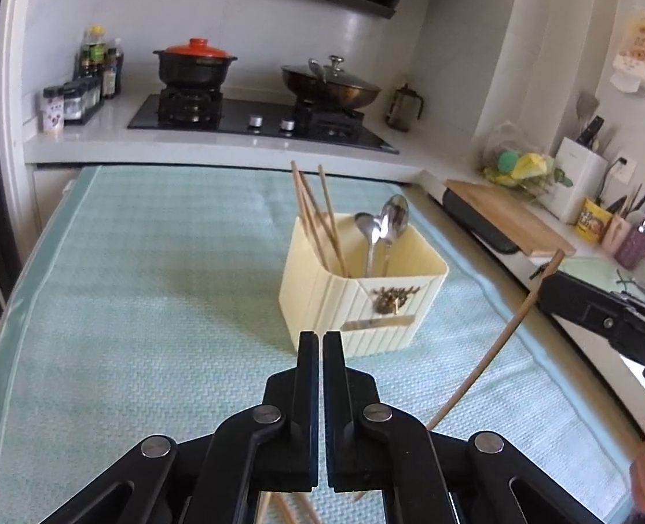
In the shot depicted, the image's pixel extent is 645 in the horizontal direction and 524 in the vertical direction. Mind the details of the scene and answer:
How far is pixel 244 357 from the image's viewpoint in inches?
14.86

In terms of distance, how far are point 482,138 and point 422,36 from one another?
55.1 centimetres

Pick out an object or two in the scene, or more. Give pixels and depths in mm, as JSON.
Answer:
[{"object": "wok", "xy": [331, 84], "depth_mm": 885}, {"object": "red-lidded pot", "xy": [195, 63], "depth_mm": 793}, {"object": "cream utensil holder", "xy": [366, 289], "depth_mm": 344}, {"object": "stove", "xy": [260, 122], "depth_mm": 859}, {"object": "cutting board", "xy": [510, 214], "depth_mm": 744}, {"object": "light-blue mat", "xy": [157, 285], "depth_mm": 430}]

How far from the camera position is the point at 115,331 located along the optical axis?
352mm

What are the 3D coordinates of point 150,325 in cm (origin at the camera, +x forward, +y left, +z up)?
(37.6, 19.8, -7.4)

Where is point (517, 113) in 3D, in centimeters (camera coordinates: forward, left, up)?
(100.9, -66.7, 49.7)

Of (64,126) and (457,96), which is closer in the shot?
(64,126)

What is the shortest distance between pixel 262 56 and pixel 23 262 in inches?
40.28

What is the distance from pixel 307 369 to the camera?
99 mm

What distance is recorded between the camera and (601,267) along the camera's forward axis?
2.197 ft

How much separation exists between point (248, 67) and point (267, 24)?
0.177 m

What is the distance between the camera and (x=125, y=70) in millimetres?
972

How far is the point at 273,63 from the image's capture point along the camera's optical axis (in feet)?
3.773

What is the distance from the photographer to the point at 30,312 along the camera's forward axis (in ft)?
1.059

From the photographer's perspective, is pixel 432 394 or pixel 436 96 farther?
pixel 436 96

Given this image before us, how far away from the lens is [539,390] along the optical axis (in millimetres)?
422

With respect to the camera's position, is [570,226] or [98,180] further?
[570,226]
